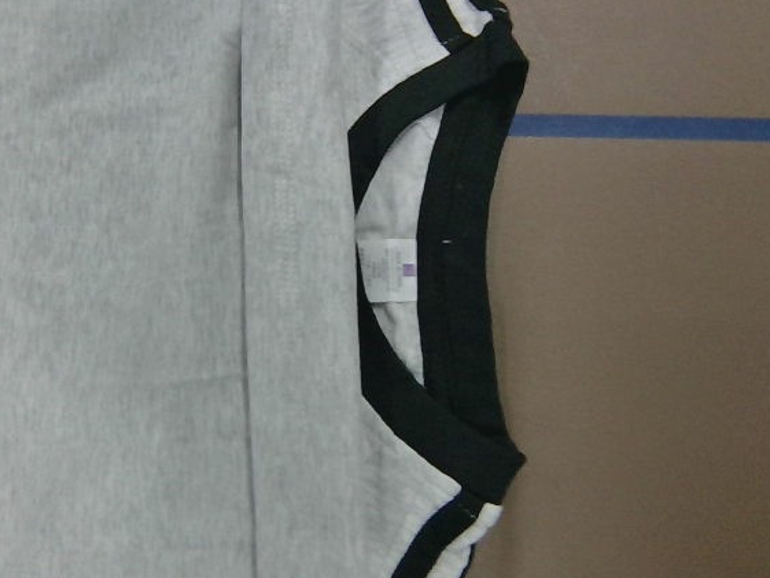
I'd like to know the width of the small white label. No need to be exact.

0.02 m.

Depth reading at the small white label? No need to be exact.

0.26 m.

